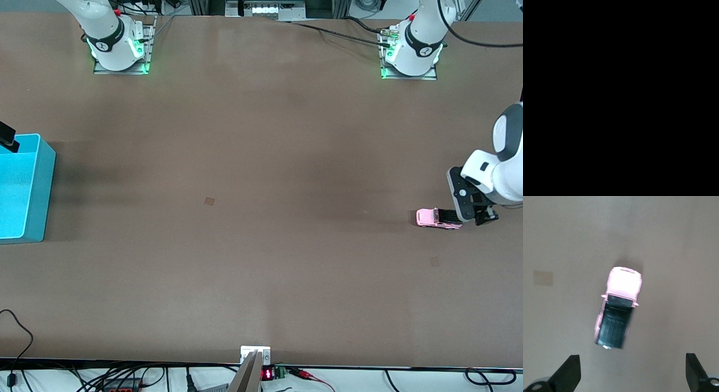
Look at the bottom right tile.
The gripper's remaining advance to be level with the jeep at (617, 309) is 107mm.
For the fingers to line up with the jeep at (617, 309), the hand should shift 31mm left.
